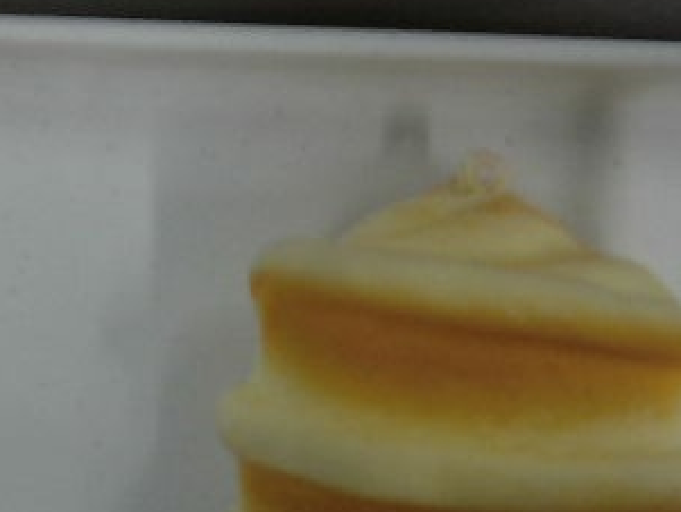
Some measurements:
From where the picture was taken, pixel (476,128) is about 5.6 inches away.
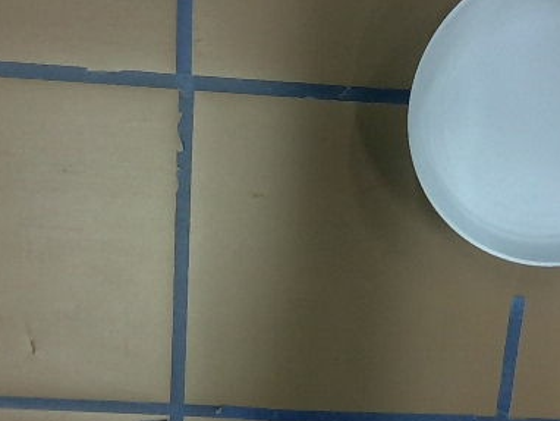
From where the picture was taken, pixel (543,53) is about 17.1 inches away.
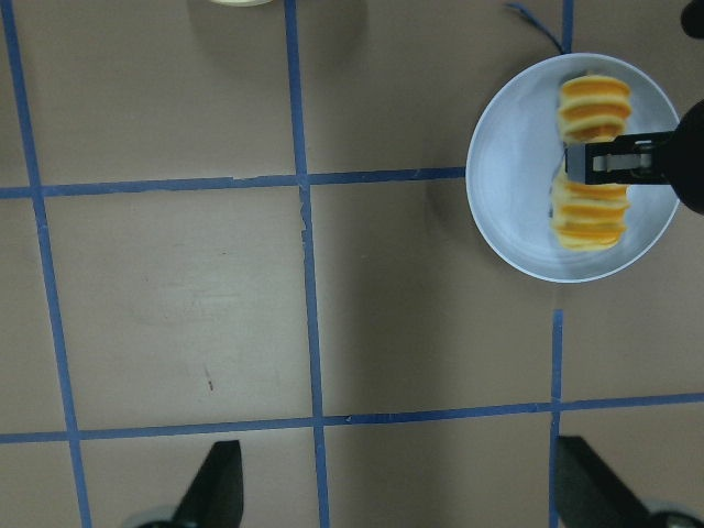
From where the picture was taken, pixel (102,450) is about 19.7 inches away.
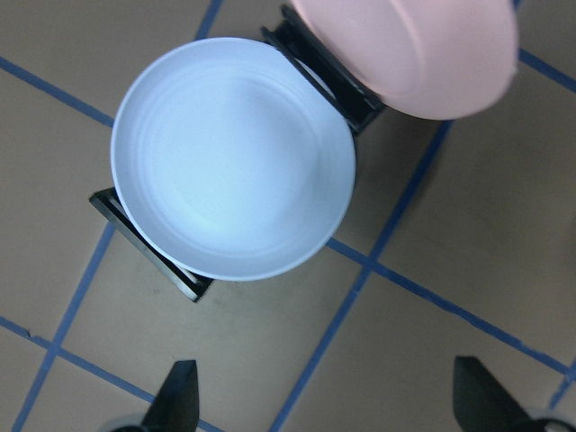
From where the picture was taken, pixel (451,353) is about 17.1 inches away.
